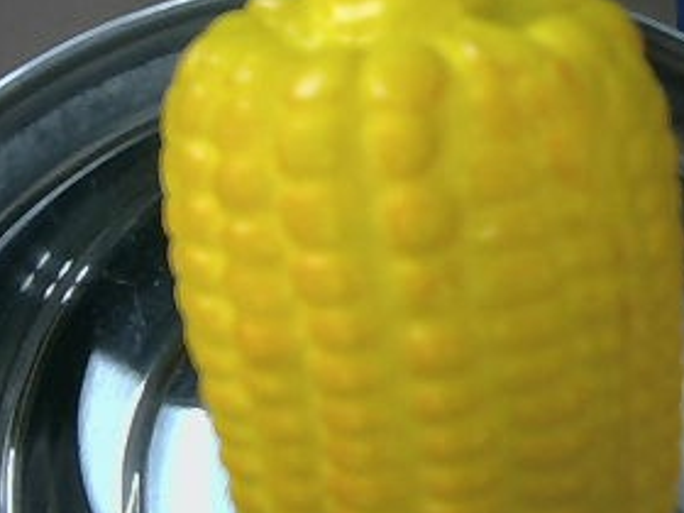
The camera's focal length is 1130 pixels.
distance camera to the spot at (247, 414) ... 0.110 m
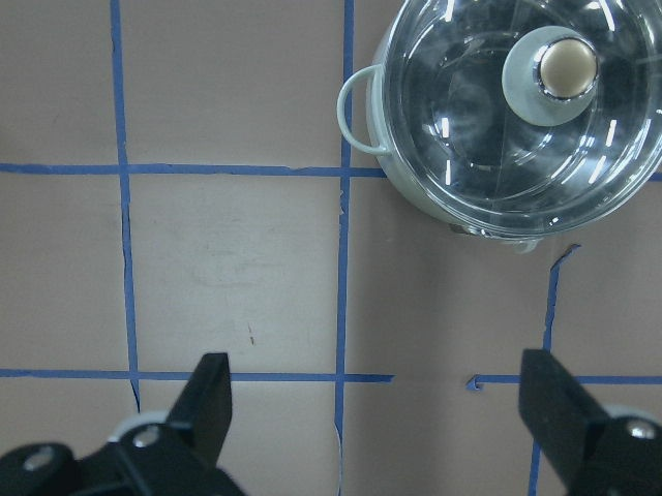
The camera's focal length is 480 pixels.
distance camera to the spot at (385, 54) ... 0.398 m
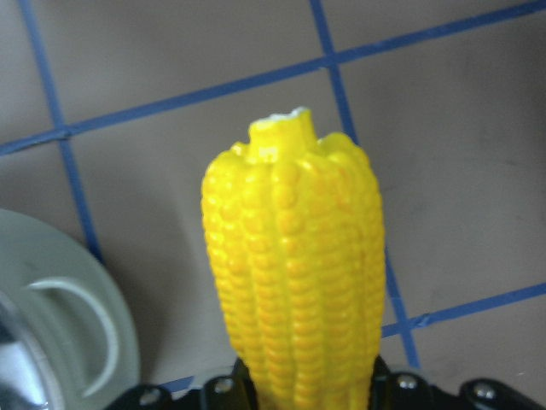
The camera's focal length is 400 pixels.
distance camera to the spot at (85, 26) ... 0.338 m
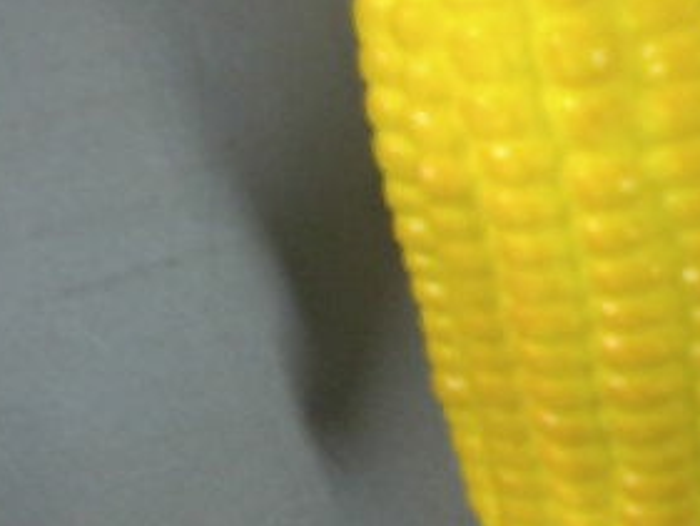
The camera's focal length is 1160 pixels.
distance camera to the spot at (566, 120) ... 0.098 m
